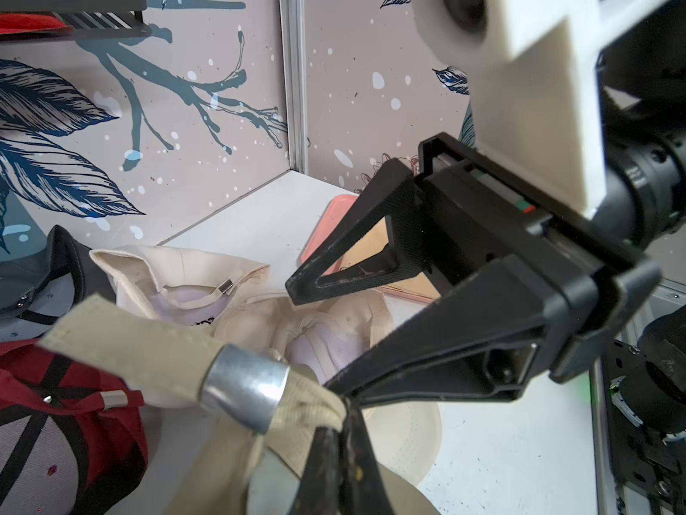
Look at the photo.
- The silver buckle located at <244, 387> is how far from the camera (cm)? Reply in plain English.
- The silver buckle located at <244, 387> appears at a camera distance of 7.8 cm.
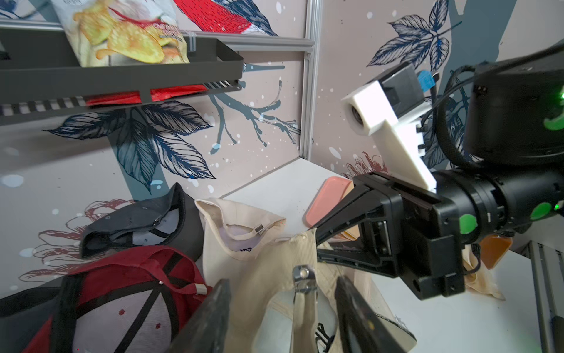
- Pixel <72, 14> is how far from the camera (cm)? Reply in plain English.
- Pixel <72, 14> appears at a camera distance of 28.1 cm.
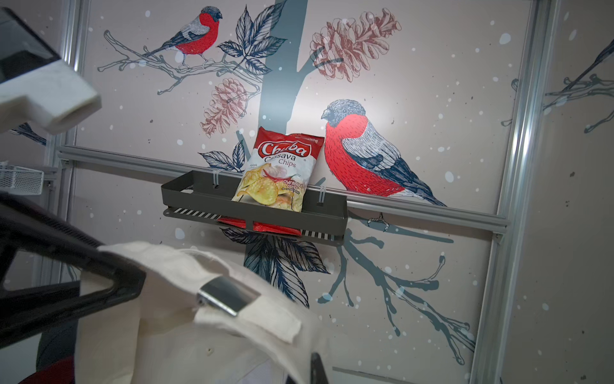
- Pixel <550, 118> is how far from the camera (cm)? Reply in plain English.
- Pixel <550, 118> appears at a camera distance of 47.8 cm.
